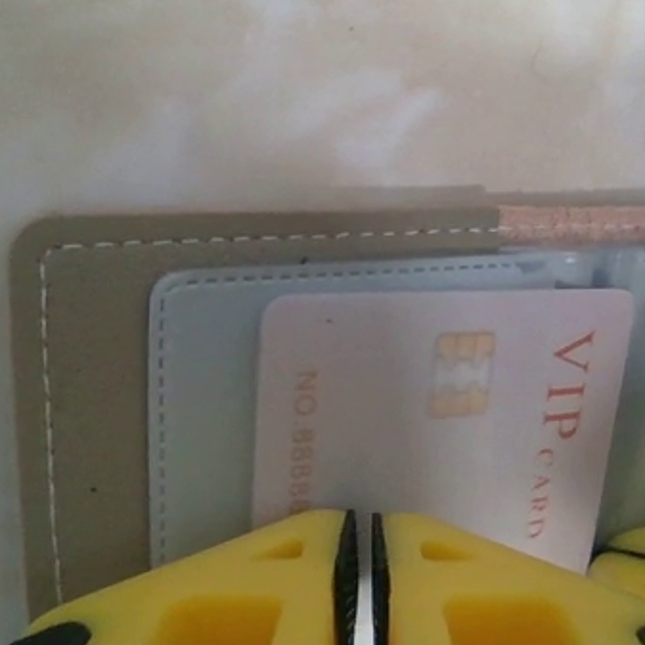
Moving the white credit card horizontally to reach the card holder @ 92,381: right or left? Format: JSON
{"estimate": "left"}
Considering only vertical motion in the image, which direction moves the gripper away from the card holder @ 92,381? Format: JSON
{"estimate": "down"}
